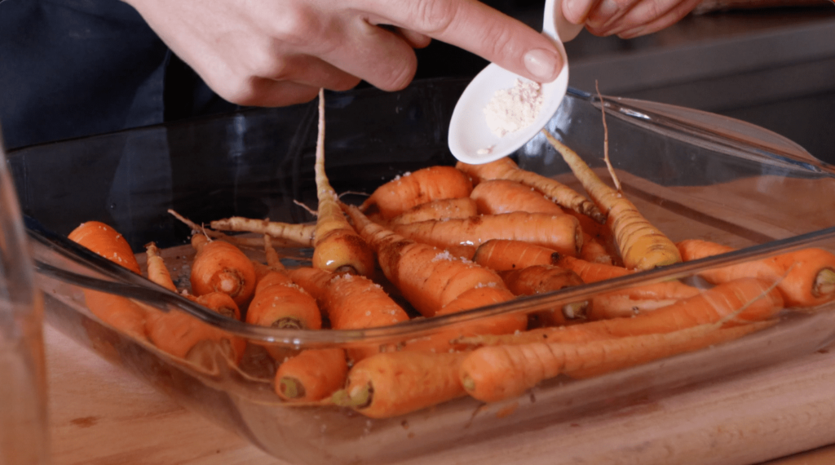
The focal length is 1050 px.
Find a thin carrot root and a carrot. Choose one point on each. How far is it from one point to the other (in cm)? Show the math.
Thin carrot root: pixel (580, 359), depth ≈ 32.3 cm
Carrot: pixel (665, 318), depth ≈ 32.8 cm
Offset across the image ≈ 3.0 cm
Depth offset = 32.8 - 32.3 = 0.5 cm
Straight-line distance = sqrt(offset across the image^2 + depth offset^2) = sqrt(3.0^2 + 0.5^2) = 3.0 cm
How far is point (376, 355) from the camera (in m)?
0.31
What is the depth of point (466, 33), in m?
0.38
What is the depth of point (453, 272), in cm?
40.2
